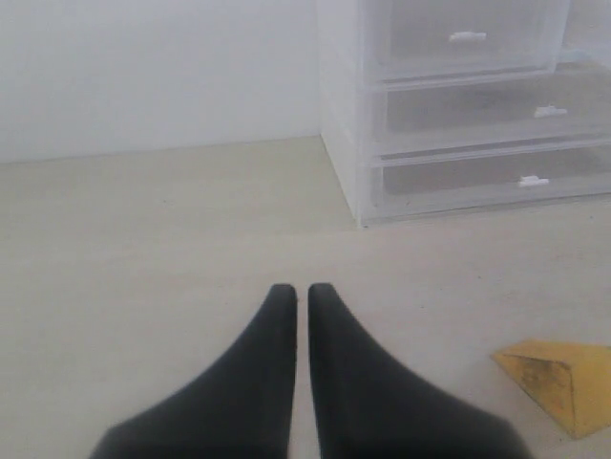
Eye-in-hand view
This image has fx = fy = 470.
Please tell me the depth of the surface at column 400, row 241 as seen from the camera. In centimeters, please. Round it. It's about 46 centimeters away.
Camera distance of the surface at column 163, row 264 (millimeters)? Close to 451 millimeters.
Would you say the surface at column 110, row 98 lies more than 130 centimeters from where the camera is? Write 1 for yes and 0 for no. 0
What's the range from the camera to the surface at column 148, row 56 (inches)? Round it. Estimated at 24 inches.
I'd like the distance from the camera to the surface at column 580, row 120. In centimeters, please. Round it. Somewhere near 46 centimeters.
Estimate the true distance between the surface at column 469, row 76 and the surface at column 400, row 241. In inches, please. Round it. 6 inches
